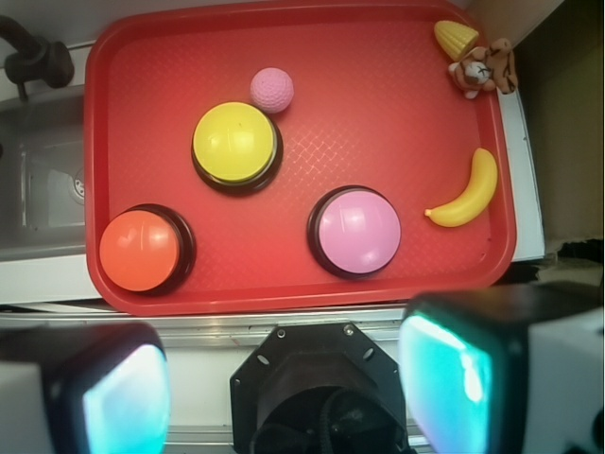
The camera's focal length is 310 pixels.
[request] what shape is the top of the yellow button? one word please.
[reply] round
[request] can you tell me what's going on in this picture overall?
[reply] a red tray sits on a counter next to a sink, with some push buttons, a pink ball, a banana, a corn toy and a small brown plush on it. the robot's gripper is at the bottom of the view, with a bluish-green glow on its fingers.
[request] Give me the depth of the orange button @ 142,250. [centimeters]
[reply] 27.5 centimetres
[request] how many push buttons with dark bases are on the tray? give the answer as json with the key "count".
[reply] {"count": 3}
